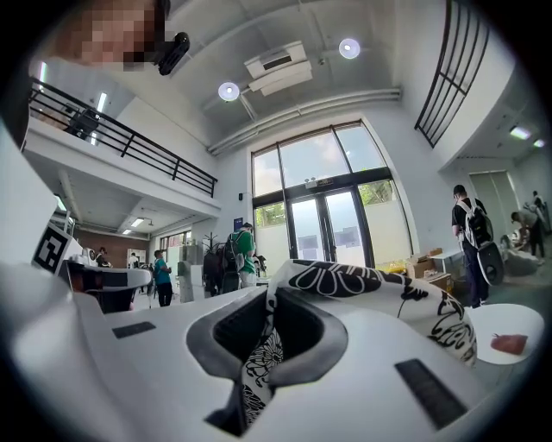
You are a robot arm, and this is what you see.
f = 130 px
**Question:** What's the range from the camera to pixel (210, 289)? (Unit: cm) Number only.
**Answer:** 225.4

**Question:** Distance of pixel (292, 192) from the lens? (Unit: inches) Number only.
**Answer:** 119.3

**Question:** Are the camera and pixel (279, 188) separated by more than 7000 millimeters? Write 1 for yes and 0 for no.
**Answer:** 0

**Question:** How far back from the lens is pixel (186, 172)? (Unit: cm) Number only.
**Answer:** 289.4

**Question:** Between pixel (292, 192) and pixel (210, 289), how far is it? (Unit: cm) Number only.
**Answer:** 276.0

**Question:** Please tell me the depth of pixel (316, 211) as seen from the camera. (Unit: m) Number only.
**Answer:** 2.768

